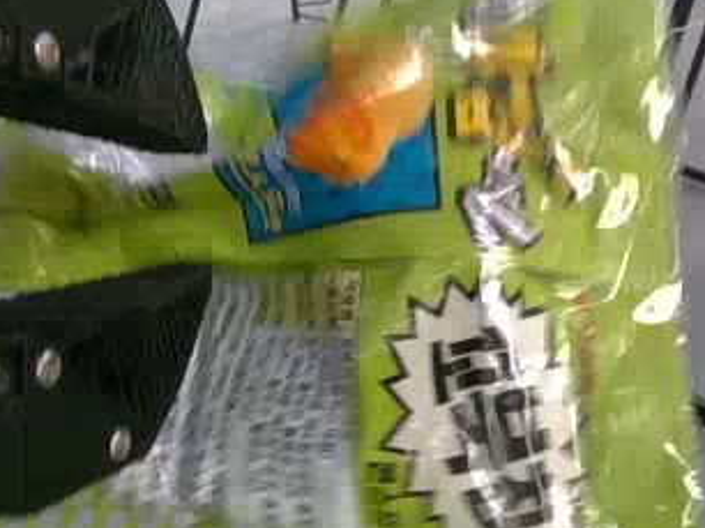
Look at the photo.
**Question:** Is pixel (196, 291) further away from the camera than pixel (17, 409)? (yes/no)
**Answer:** Yes

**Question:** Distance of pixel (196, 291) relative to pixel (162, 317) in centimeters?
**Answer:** 1.2

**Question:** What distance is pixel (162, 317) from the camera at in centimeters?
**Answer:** 15.0

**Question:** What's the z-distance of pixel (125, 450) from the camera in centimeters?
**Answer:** 14.5

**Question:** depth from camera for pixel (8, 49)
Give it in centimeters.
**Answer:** 12.3

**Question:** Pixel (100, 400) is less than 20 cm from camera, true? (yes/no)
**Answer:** Yes

